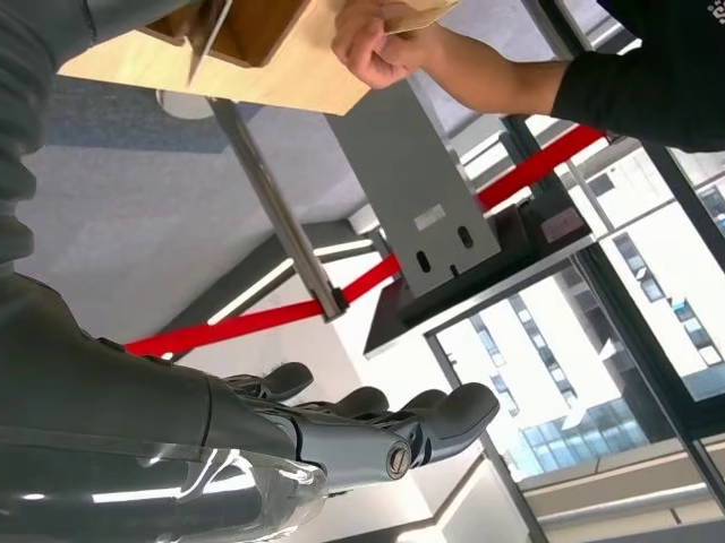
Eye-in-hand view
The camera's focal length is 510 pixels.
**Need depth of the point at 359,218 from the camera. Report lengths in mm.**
3792 mm

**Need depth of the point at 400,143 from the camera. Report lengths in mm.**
1057 mm

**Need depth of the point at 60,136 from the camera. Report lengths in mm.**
1548 mm

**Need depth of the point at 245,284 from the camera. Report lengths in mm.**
3376 mm

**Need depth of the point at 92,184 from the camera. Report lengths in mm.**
1850 mm

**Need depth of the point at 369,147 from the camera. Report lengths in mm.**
1096 mm

